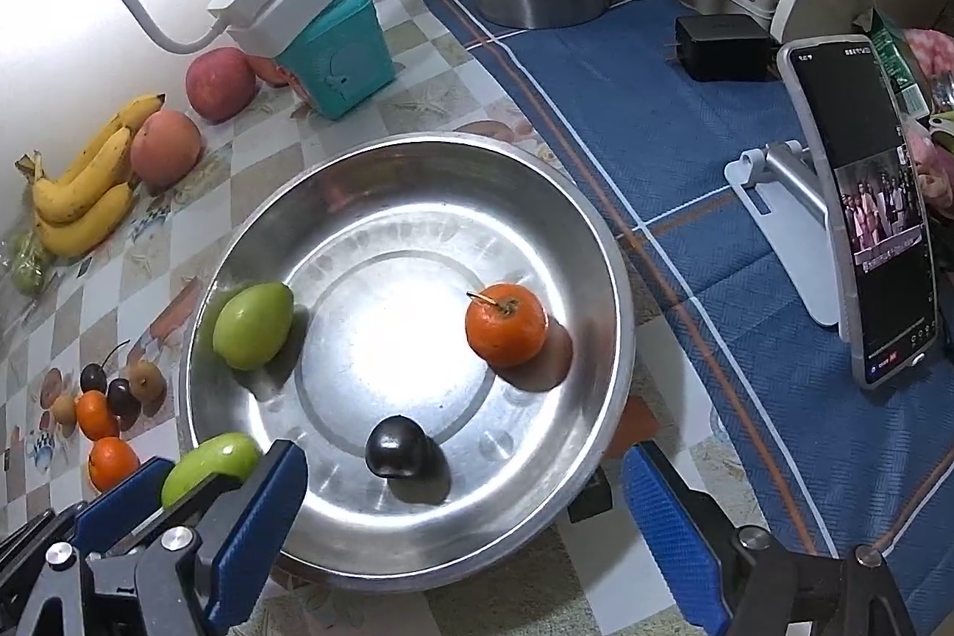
- If the small dark fruit at pixel column 122, row 404 were nudged slightly leftward in the image, would it get farther sideways from the small orange at pixel column 506, row 321?
= yes
- Putting the small orange at pixel column 506, row 321 into the spot the small dark fruit at pixel column 122, row 404 currently occupies means moving it which way in the image, right or left?
= left
